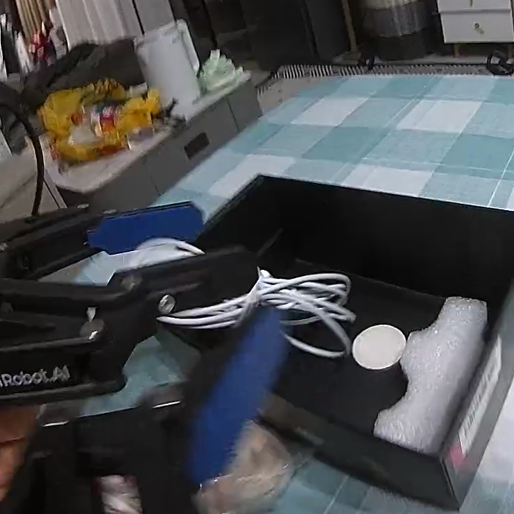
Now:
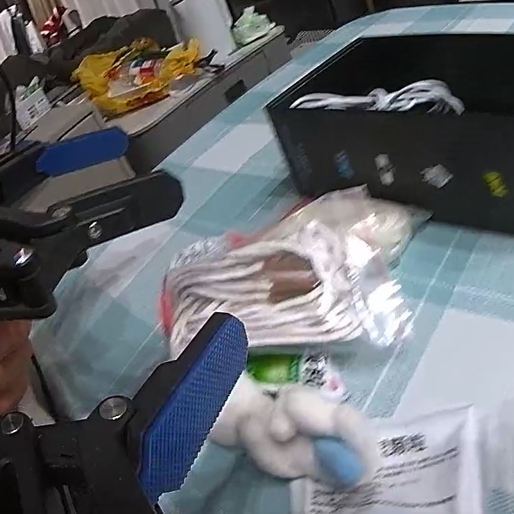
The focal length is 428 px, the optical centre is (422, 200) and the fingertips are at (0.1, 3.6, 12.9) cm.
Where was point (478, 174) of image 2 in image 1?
[356, 455]
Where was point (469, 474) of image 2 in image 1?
out of view
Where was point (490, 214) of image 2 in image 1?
[377, 476]
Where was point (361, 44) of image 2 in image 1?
[259, 186]
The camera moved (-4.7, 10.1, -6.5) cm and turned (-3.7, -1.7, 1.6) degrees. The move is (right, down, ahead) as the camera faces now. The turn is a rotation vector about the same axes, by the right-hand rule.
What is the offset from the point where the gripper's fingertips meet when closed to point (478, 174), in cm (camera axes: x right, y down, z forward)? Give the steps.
Same point in image 1: (356, 455)
Lens distortion: too large to triangulate
Depth by eye ≈ 21.1 cm
Right of the camera = (x - centre x) · depth / focal length = (478 - 422) · 21.1 / 428 = 2.8 cm
Down from the camera = (y - centre y) · depth / focal length = (174 - 200) · 21.1 / 428 = -1.3 cm
Offset = (right, down, depth) - fingertips = (2.8, -1.3, 21.1) - (0.1, 3.6, 12.9) = (2.7, -4.9, 8.2) cm
Between the fingers? no
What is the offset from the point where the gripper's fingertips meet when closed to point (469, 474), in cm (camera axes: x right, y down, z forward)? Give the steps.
Same point in image 1: out of view, so can't triangulate
Depth by eye ≈ 12.5 cm
Right of the camera ≈ 1.6 cm
Down from the camera ≈ 9.5 cm
Offset = (right, down, depth) - fingertips = (1.6, 9.5, 12.5) - (0.1, 3.6, 12.9) = (1.5, 5.9, -0.4) cm
Between the fingers? no
